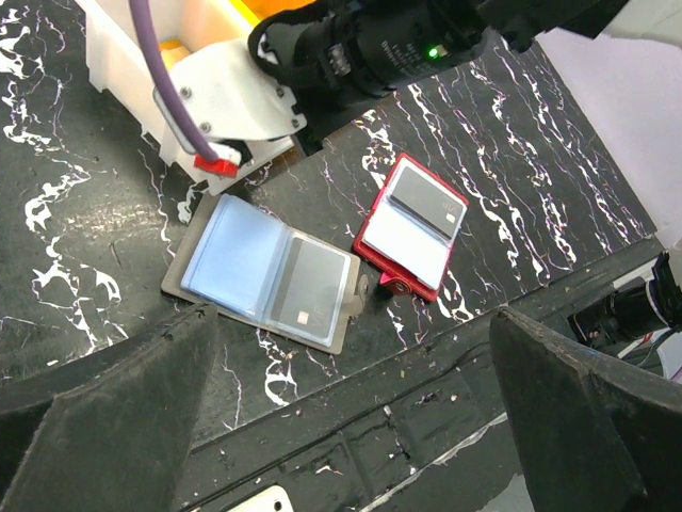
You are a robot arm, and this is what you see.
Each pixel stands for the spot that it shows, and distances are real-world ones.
What distance is there between point (179, 234) and point (485, 99)? -> ~513 mm
Given 800 mm, is the table at (13, 213) nearer the camera than that? Write 1 for yes and 0 for no. -> 1
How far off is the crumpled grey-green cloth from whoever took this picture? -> I can't answer that: there isn't a crumpled grey-green cloth in the photo.
Can the camera see the open grey wallet right now? Write 1 for yes and 0 for no. -> 1
please estimate depth for point (618, 190) -> ~762 mm
